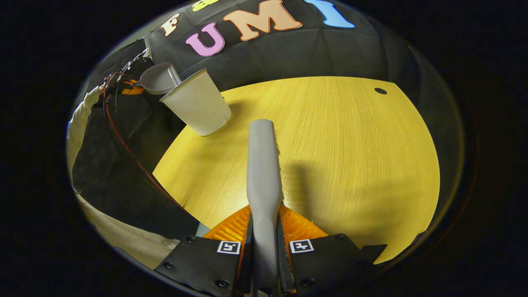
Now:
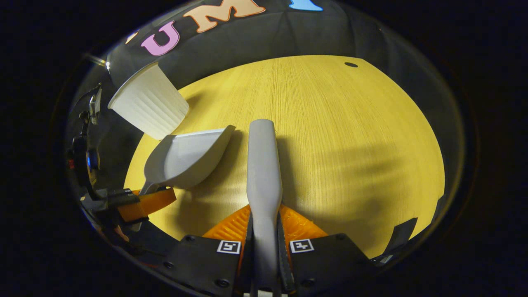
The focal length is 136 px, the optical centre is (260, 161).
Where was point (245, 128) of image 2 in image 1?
hidden
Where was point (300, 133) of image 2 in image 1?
[312, 156]
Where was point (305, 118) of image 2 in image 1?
[321, 143]
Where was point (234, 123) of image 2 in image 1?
hidden
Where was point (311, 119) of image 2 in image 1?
[325, 145]
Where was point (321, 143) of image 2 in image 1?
[326, 167]
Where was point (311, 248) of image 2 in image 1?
on the gripper
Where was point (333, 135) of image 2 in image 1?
[338, 161]
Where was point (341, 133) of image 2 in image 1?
[346, 161]
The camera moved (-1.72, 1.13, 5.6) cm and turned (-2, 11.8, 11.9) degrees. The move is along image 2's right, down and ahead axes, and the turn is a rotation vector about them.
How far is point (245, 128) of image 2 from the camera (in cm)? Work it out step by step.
Match in image 1: hidden, so can't triangulate
Estimated depth ≈ 21.1 cm
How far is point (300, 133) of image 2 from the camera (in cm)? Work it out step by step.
Match in image 1: (312, 156)
Lens distortion: small
Without the rotation = (312, 156) rotated by (2, -11.8, -11.9) degrees = (280, 144)
Parallax in x = 280 - 300 = -20 px
Pixels from centre = 280 - 260 = 20 px
Depth = (focal length * move right - pixels from centre * move ahead) / parallax = (136 * (-1.72) - 20 * 5.6) / (-20) = (-233.92 - 112) / (-20) = -345.92 / (-20) = 17.3 cm
